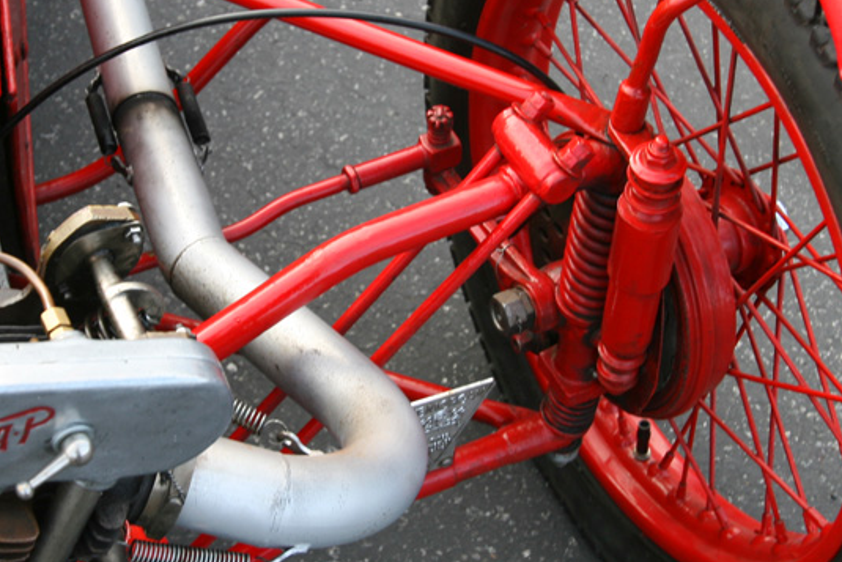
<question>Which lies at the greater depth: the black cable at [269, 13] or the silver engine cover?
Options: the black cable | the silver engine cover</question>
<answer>the black cable</answer>
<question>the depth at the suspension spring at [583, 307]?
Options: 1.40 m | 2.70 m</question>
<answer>1.40 m</answer>
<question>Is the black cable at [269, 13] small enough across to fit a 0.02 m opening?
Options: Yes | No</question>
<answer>Yes</answer>
